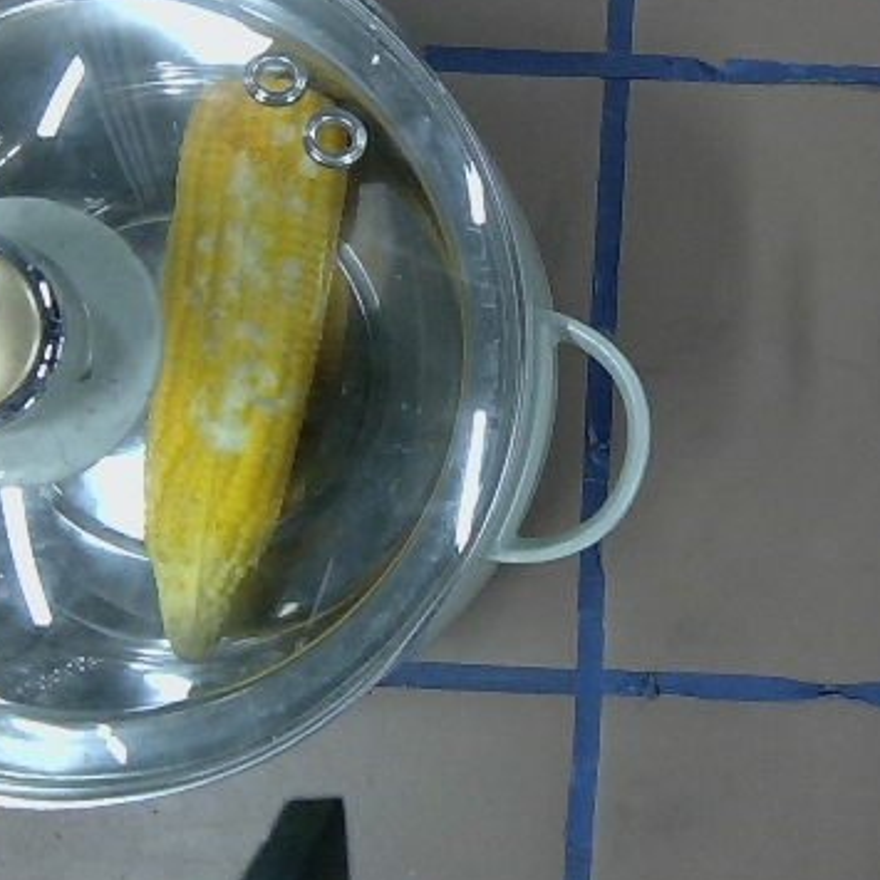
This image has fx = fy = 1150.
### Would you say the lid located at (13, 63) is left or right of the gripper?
left

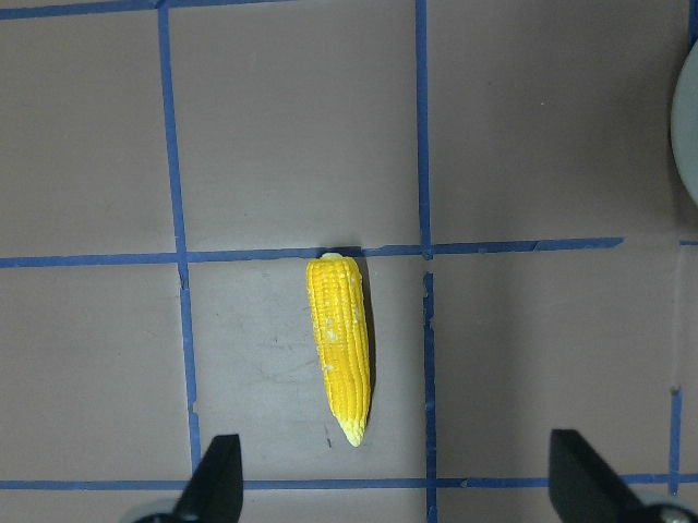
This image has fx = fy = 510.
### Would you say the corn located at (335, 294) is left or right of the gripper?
left

